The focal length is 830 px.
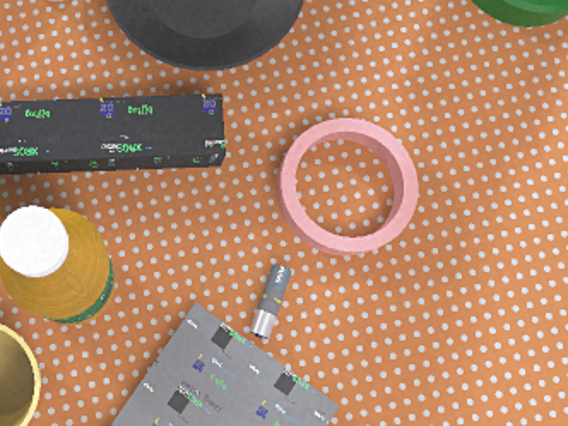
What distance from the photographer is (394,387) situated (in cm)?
60.9

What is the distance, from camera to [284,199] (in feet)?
1.95

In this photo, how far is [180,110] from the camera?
0.57 m

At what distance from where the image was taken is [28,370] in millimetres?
564

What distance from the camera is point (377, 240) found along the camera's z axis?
59.9 centimetres

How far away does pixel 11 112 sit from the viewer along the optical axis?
0.55 meters
